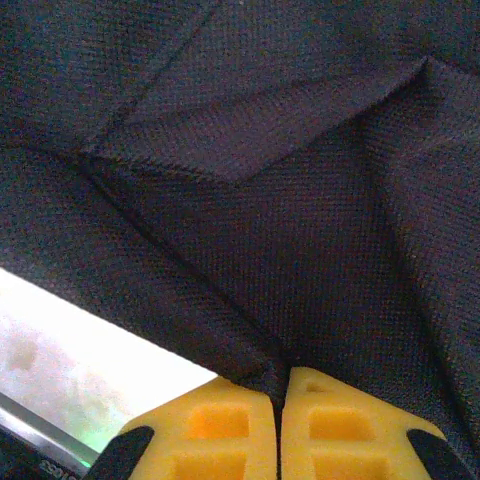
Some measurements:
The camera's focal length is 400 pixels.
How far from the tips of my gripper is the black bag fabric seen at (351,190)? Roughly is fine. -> 54 mm.
